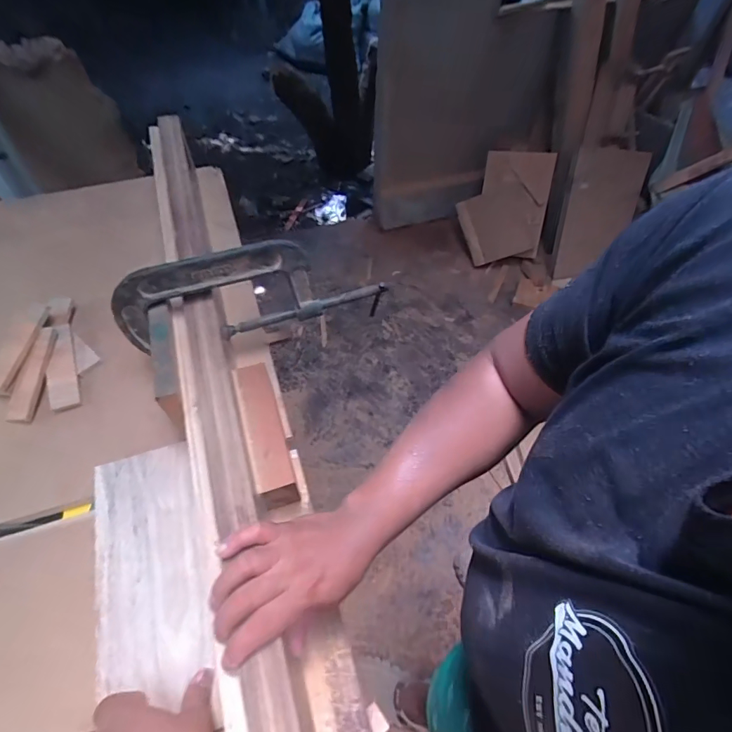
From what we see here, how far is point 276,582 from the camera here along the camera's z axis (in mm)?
352

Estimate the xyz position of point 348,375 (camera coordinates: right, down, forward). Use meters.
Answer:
(-0.070, 0.037, 1.686)

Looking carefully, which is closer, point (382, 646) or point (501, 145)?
point (382, 646)

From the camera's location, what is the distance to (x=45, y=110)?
1.26m

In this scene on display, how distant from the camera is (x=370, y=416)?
1.58 metres

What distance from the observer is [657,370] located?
0.22m

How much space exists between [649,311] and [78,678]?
56.6cm

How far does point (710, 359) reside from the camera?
20.1 cm

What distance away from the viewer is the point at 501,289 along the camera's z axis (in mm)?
1985

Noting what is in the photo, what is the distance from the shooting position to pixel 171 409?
468 mm

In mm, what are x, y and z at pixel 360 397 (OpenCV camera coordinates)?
(-20, 118, 1631)

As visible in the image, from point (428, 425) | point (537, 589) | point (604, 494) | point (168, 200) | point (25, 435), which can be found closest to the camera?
point (604, 494)

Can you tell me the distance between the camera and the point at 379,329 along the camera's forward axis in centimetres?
186.6

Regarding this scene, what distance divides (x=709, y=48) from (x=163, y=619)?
2.43 m

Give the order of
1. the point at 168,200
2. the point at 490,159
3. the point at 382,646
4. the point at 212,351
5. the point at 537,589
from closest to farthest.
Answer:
1. the point at 537,589
2. the point at 212,351
3. the point at 168,200
4. the point at 382,646
5. the point at 490,159

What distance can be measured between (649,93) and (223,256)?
1945 millimetres

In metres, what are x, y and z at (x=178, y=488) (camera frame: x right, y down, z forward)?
(-0.219, 0.143, 0.502)

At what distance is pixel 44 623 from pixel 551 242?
2081 millimetres

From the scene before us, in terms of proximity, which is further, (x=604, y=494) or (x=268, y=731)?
(x=268, y=731)

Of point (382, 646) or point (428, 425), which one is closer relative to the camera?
point (428, 425)

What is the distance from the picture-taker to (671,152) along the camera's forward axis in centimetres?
167.2

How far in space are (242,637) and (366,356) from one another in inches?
56.90

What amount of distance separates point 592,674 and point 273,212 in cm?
273.3
